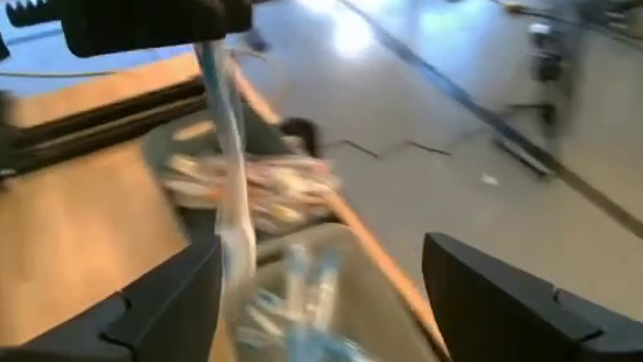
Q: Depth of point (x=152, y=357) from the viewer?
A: Approximately 0.06 metres.
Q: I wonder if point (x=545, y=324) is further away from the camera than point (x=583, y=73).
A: No.
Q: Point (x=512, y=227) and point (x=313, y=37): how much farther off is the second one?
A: 0.94 metres more distance.
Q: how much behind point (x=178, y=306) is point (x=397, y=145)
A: Around 1.84 metres, I think.
